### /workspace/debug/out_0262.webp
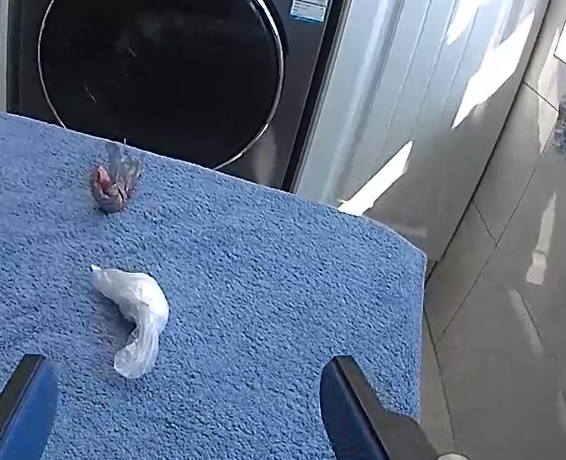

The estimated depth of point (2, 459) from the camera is 7 cm.
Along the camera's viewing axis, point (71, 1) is 84 cm out.
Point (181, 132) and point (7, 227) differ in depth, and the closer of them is point (7, 227).
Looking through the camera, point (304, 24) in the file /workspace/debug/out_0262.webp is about 91 cm away.
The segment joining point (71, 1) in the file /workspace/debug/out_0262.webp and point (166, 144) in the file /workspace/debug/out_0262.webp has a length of 34 cm.
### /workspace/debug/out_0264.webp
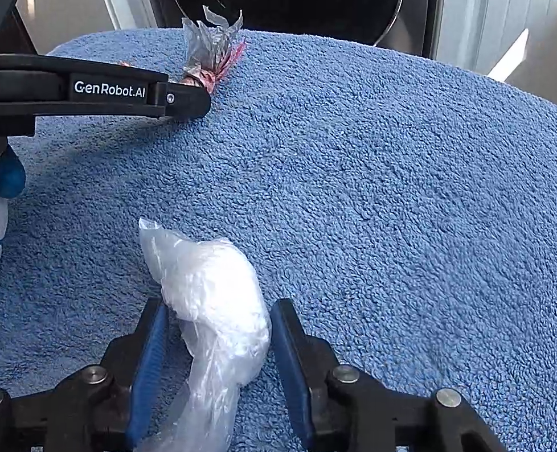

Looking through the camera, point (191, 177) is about 18 cm away.
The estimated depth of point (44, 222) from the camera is 17 cm.
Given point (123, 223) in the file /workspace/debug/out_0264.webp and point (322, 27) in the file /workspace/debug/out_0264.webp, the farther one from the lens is point (322, 27) in the file /workspace/debug/out_0264.webp.
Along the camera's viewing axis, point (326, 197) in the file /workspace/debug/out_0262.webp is 116 cm out.
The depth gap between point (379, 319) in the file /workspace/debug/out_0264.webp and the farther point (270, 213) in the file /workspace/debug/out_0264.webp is 3 cm.
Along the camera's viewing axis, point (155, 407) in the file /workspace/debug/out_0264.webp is 11 cm out.
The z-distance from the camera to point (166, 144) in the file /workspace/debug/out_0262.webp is 102 cm.
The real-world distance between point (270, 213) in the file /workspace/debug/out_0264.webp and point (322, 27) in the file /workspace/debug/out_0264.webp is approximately 61 cm.
